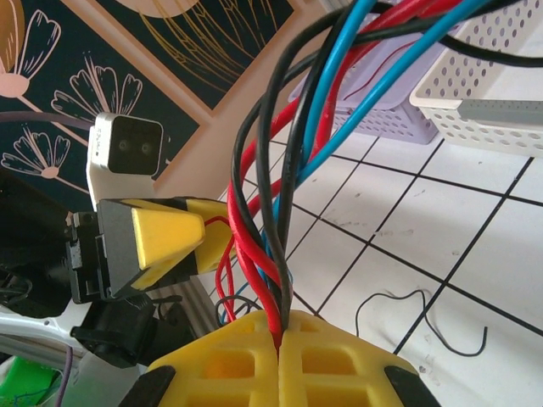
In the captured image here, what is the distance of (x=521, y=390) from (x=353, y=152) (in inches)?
13.69

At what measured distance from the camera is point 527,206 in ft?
0.952

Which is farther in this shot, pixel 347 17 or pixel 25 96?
pixel 25 96

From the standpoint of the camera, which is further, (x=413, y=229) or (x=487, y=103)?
(x=413, y=229)

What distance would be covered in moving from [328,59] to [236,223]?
38mm

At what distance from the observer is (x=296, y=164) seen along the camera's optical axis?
0.070 m

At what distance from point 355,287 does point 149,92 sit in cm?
56.4

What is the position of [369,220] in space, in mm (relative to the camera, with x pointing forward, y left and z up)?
(404, -118, -16)

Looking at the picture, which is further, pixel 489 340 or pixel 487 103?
pixel 487 103

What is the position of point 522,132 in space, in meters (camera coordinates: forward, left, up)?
(0.285, -0.215, 0.064)

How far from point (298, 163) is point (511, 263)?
0.285m

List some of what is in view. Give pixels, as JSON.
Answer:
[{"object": "loose black wire", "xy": [425, 316]}]

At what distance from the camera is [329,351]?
0.231ft

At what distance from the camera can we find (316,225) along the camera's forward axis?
1.521 feet

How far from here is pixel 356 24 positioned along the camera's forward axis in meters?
0.060

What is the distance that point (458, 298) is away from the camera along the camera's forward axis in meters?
0.286

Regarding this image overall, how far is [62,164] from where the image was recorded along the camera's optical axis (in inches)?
25.20

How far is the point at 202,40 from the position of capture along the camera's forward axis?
2.298ft
